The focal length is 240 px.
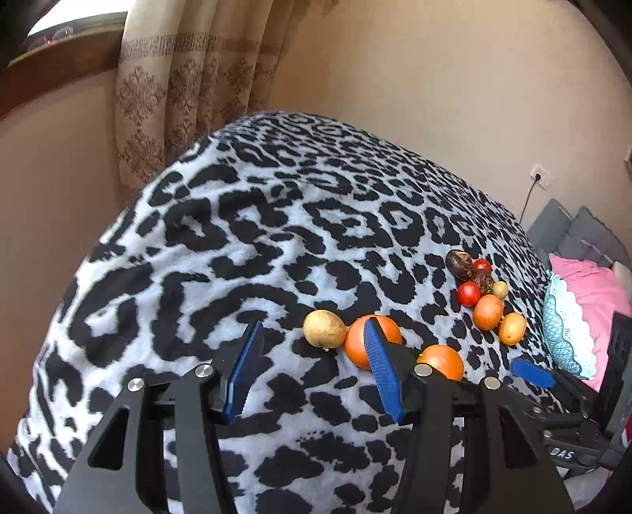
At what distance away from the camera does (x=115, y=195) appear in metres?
0.500

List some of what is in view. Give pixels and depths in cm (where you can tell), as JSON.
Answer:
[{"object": "beige patterned curtain", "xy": [185, 87], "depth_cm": 40.5}, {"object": "pink pillow", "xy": [593, 292]}, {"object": "black-and-white leopard-print fleece blanket", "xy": [245, 221], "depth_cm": 21.0}]

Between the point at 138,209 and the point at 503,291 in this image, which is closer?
the point at 138,209

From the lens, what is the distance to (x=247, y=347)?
9.3cm

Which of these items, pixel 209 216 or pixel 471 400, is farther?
pixel 209 216

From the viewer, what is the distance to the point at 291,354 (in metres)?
0.150

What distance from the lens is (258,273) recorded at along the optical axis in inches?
7.25

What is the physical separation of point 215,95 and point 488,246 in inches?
35.71

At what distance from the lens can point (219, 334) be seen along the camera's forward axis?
0.461 ft

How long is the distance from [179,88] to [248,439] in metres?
0.653

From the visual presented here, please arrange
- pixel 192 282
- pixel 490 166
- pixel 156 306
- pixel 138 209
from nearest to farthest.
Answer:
pixel 156 306, pixel 192 282, pixel 138 209, pixel 490 166

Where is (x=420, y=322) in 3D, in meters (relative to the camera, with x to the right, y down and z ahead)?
(0.098, 0.056, 0.201)

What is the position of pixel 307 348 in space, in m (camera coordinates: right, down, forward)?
(-0.004, 0.058, 0.156)

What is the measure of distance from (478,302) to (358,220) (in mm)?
165

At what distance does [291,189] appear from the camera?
0.803 ft

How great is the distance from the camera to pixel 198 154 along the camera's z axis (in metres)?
0.235

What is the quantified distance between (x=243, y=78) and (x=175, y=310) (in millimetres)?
890

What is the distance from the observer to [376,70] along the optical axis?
0.873m
